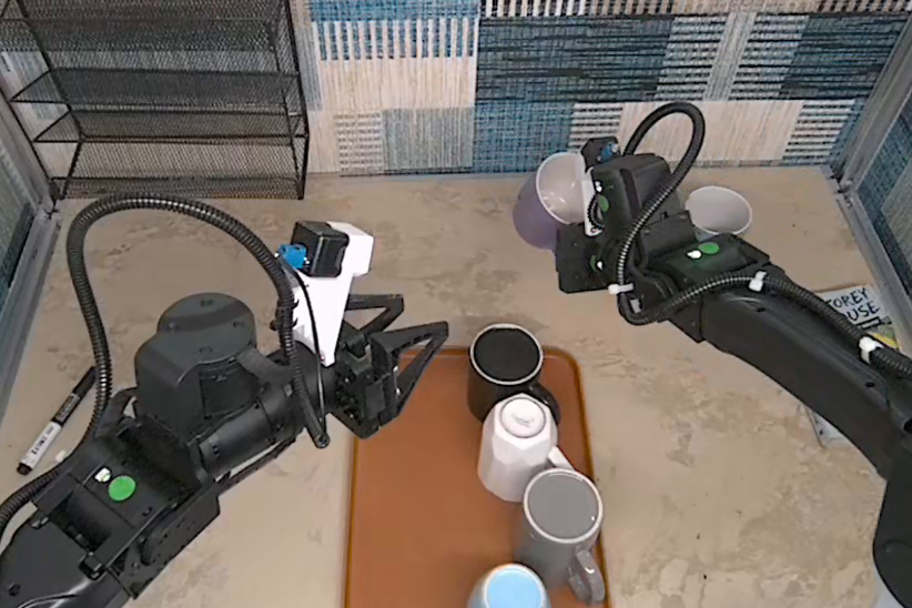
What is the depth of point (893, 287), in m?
1.16
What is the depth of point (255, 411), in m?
0.55
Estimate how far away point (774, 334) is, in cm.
58.3
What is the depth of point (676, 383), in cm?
101.4
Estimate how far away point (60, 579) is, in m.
0.46
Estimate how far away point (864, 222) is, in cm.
123.5
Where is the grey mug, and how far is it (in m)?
(563, 509), 0.793 m
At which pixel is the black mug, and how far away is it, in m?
(505, 357), 0.922 m
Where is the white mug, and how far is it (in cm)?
(519, 432), 84.8 cm
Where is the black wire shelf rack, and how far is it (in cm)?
(100, 53), 110.6 cm
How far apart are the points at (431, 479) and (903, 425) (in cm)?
53.2
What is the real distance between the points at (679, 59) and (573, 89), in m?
0.14
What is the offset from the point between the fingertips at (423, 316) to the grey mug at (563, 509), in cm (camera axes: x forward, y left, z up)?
13.9, -13.3, -19.1
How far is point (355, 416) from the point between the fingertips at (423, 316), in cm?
10.9
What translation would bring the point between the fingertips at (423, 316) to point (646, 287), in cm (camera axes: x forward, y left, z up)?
1.4, -17.7, 2.2
